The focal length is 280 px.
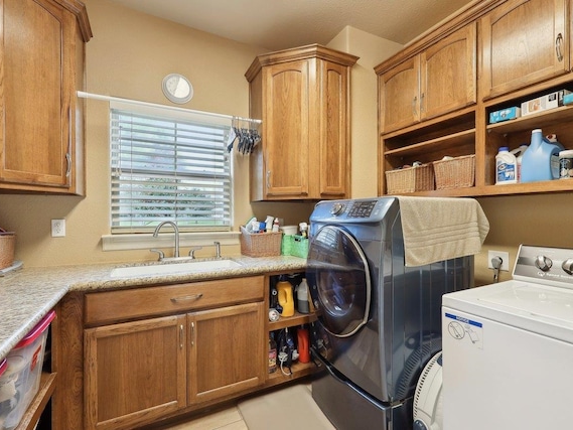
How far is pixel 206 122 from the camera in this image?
2226 mm

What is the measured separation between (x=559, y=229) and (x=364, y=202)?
1.10 meters

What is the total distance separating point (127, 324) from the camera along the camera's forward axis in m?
1.43

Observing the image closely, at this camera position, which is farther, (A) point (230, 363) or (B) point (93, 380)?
(A) point (230, 363)

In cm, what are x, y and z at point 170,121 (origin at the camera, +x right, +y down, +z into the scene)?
(-89, -72, 215)

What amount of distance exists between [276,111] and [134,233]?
4.57ft

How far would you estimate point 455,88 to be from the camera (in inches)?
67.8

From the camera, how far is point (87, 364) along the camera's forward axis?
136 cm

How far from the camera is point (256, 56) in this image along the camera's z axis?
7.49 ft

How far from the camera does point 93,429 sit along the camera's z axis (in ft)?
4.49

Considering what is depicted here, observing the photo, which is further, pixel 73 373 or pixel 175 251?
pixel 175 251

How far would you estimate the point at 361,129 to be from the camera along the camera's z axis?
2284 millimetres

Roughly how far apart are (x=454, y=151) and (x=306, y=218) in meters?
1.29

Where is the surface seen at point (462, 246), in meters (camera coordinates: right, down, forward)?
(0.98, 0.17, 1.52)

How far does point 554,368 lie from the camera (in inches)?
30.3

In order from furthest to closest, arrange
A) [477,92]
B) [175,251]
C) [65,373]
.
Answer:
[175,251] > [477,92] > [65,373]

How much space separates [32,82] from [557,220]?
2.82 metres

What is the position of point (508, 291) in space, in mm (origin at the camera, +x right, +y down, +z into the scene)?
(930, 321, 1148)

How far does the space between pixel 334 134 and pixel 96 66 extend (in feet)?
5.71

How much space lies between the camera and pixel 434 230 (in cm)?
139

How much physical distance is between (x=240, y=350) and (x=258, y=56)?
2.08 metres

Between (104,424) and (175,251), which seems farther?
(175,251)

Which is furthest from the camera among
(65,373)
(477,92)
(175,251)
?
(175,251)
